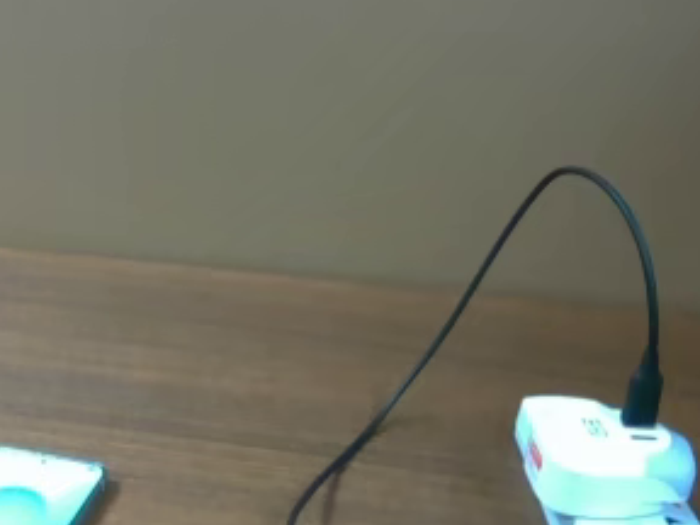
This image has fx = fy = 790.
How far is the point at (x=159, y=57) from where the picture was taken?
58.5cm
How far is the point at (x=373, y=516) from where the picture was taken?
38.3cm
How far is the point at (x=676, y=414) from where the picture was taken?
50.0cm
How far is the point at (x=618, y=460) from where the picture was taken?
35.5cm
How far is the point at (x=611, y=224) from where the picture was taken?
62.5cm
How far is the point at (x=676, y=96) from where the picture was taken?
58.6cm
